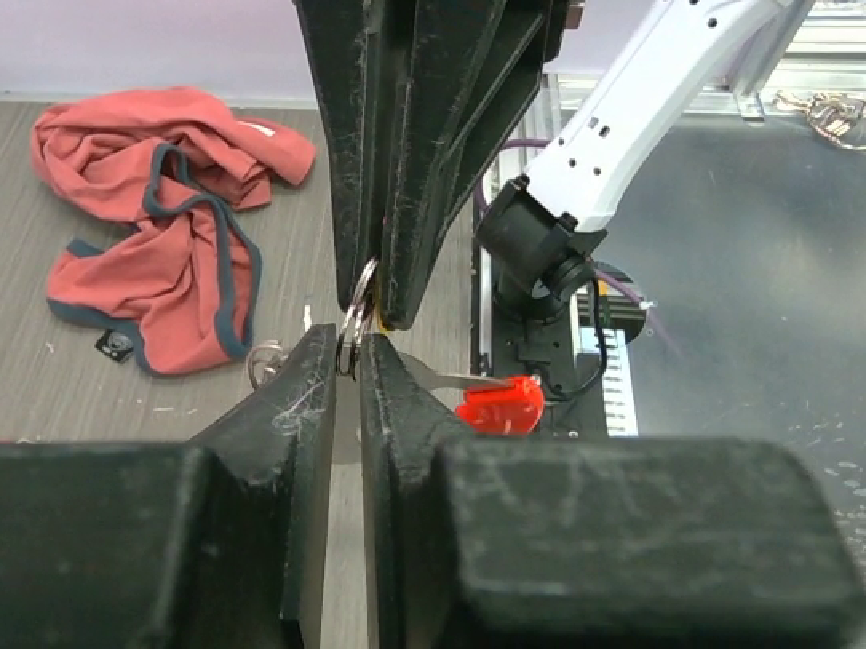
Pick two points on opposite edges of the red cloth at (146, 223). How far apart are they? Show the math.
Physical size ≈ 26.3 cm
Opposite edges: (110, 329), (192, 90)
Apparent size = √((192 - 110)² + (329 - 90)²) = 253 px
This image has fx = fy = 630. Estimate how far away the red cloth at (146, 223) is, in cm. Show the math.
Depth = focal length · physical size / apparent size = 630 · 26.3 / 253 = 65.5 cm
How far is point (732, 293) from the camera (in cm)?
57.0
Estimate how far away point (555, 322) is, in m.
0.55
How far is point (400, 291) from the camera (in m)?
0.14
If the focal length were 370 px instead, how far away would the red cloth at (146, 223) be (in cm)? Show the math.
Depth = focal length · physical size / apparent size = 370 · 26.3 / 253 = 38.5 cm
